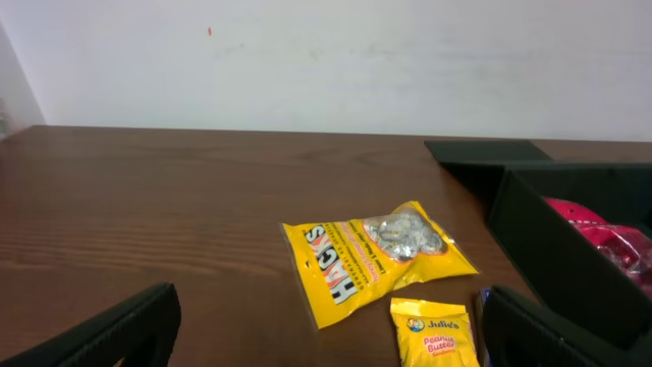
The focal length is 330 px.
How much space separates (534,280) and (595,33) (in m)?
0.475

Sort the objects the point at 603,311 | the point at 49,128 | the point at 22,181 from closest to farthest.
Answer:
the point at 603,311 < the point at 22,181 < the point at 49,128

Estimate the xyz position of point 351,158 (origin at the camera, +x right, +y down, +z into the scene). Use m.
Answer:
(0.037, -0.041, 0.541)

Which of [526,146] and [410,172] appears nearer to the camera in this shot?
[410,172]

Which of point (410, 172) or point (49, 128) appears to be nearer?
point (410, 172)

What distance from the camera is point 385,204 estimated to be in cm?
42.9

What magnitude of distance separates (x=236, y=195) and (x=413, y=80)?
0.365 metres

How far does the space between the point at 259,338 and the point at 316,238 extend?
0.107 m

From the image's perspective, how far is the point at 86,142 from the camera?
0.569 meters

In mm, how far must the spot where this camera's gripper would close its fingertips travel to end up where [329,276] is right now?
205

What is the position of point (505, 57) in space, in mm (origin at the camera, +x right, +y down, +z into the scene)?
(302, -216, 561)

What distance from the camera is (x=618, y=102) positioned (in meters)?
0.597

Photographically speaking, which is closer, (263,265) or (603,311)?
(603,311)

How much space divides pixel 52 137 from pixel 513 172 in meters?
0.733

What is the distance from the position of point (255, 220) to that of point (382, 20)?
38.2cm

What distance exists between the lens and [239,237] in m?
0.368

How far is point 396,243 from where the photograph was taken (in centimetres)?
31.3

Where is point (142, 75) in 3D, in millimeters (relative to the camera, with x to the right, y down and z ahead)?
(-334, -193, 586)

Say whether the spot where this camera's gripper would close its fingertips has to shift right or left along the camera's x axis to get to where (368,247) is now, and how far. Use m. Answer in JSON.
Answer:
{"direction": "right", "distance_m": 0.037}

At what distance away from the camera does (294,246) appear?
1.061 ft

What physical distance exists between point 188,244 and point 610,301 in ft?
1.222

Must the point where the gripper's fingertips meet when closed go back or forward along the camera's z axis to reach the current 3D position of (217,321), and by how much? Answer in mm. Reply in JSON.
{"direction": "forward", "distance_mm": 180}

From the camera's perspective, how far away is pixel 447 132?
0.634 meters

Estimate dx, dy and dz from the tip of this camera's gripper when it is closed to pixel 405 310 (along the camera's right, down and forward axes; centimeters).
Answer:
(6.4, 7.0, 17.6)

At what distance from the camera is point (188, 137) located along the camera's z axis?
0.597 meters

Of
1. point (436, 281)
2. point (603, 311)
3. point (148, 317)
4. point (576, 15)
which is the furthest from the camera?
point (576, 15)

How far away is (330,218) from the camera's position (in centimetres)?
40.0
